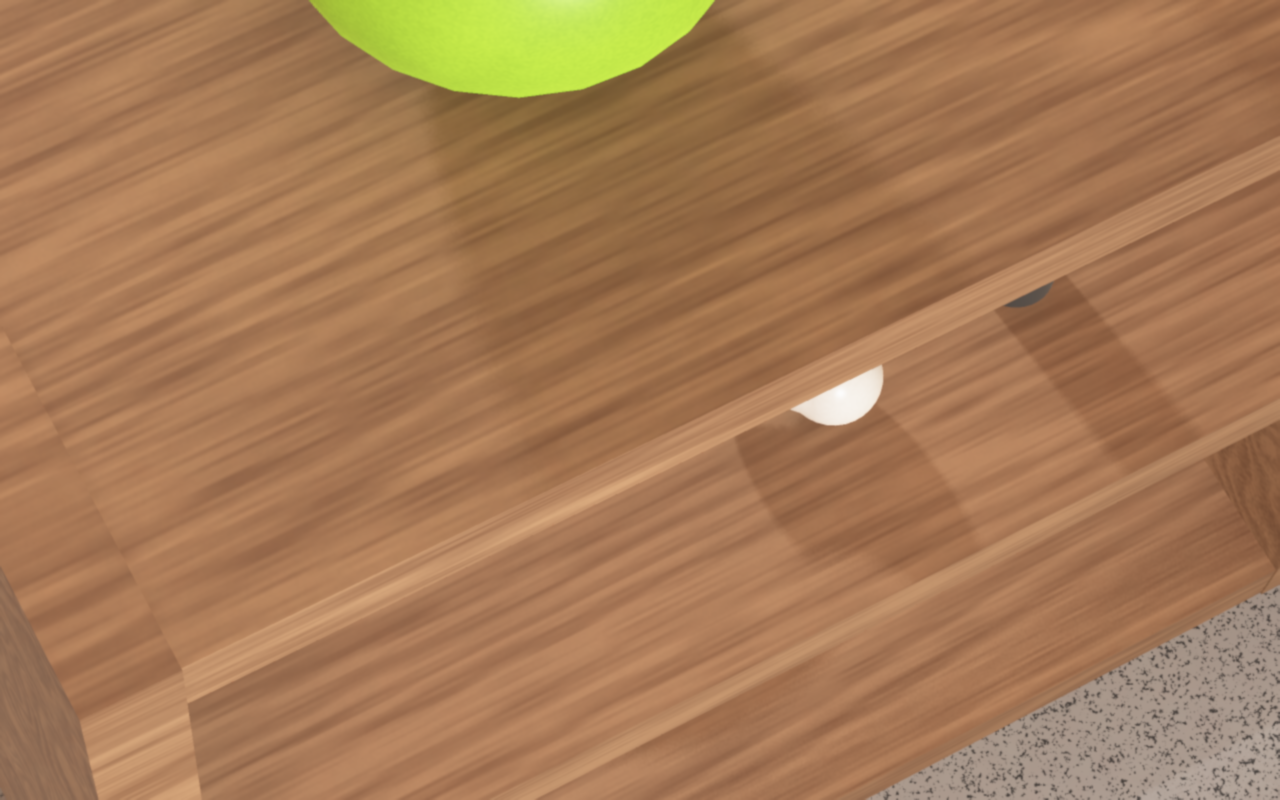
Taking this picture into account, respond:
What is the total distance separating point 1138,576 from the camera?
0.863m

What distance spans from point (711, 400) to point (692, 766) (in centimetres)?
31.3

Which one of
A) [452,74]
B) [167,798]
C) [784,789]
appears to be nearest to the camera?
[452,74]

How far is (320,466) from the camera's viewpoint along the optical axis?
0.526m

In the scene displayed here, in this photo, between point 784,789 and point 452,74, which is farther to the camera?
point 784,789

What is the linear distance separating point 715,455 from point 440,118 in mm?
165

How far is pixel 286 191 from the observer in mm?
544

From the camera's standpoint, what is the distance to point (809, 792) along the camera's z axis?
2.738ft

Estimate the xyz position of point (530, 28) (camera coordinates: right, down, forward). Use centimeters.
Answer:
(-1.6, -5.4, 50.6)

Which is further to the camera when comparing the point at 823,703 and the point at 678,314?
the point at 823,703

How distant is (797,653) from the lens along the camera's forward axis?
0.692m

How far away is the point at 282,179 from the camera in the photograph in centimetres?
54.5

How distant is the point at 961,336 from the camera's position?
0.714 m

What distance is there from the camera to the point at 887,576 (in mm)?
692

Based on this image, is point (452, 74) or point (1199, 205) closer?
point (452, 74)

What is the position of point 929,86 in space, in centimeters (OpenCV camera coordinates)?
(4.6, -5.0, 55.9)

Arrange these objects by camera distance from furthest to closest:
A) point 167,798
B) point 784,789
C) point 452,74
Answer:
point 784,789, point 167,798, point 452,74

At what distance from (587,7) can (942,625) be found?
14.79 inches

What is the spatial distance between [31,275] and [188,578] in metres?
0.055

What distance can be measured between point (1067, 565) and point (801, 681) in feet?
0.243

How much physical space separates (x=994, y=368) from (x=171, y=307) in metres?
0.228

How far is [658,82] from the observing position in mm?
556

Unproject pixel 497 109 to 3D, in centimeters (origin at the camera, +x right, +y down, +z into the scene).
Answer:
(-2.3, -4.6, 55.2)
